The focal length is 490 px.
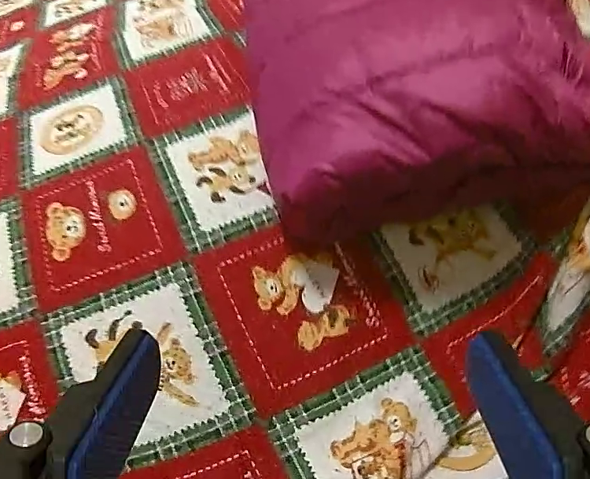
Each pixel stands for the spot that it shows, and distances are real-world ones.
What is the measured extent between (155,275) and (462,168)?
17.5 cm

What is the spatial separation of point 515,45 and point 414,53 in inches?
2.32

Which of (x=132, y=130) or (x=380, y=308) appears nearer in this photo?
(x=380, y=308)

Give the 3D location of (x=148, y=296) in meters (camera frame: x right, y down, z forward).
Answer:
(-0.079, 0.031, 0.253)

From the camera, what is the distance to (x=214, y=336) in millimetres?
242

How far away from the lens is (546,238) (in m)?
0.274

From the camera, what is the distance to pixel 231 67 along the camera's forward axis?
1.182ft

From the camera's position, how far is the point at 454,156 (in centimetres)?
23.4

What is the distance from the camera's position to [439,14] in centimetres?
26.0

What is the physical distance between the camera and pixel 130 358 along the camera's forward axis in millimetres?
101

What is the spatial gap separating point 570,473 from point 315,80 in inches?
9.62

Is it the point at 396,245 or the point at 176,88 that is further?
the point at 176,88

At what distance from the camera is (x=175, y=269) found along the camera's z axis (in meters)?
0.262

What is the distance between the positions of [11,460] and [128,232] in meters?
0.221

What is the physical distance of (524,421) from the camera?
0.081 m

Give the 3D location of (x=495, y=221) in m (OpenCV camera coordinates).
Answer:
(0.122, -0.010, 0.280)

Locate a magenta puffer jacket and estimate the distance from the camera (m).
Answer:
(416,74), 0.237 m

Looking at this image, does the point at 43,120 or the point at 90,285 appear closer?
the point at 90,285
